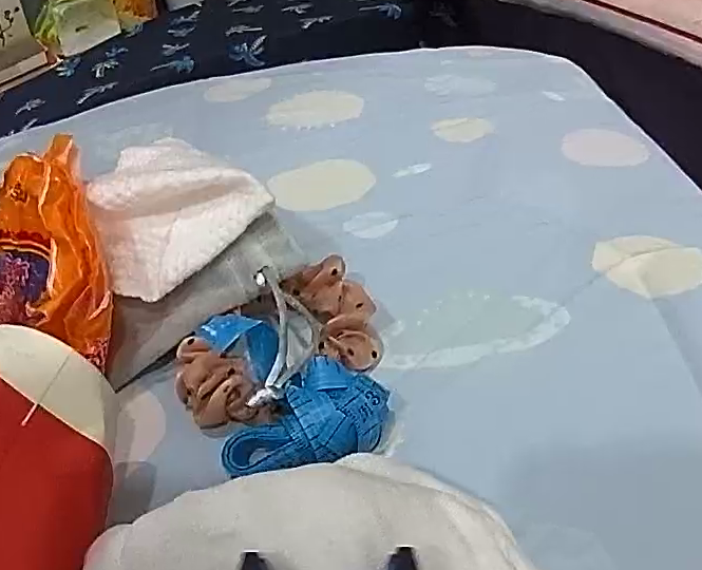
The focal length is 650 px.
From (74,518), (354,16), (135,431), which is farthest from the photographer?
(354,16)

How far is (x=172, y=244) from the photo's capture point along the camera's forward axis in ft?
0.737

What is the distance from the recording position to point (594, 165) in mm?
314

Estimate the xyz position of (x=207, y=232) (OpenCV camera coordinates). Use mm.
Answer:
(-49, -19, 225)

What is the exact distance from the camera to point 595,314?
225 millimetres

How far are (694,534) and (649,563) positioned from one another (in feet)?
0.054

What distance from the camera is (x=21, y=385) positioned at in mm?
151

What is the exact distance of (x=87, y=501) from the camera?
0.151m

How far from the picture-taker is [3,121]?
641mm

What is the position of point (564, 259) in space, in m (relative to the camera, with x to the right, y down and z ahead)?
(0.084, -0.012, 0.252)

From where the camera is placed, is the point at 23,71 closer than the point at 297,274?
No

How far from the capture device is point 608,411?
0.189 m

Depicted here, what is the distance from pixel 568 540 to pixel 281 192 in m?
0.222

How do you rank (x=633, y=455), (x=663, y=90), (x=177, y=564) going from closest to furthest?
(x=177, y=564) → (x=633, y=455) → (x=663, y=90)

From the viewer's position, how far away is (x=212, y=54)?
0.686 meters

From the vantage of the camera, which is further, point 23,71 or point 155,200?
point 23,71

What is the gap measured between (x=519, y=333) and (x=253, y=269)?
0.093 metres

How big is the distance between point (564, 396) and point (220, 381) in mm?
108

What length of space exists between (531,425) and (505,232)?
0.106m

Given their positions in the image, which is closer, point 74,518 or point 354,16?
point 74,518

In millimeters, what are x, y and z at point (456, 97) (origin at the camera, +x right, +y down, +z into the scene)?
(66, -120, 401)

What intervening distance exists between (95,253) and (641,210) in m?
0.227

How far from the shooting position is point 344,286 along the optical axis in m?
0.224
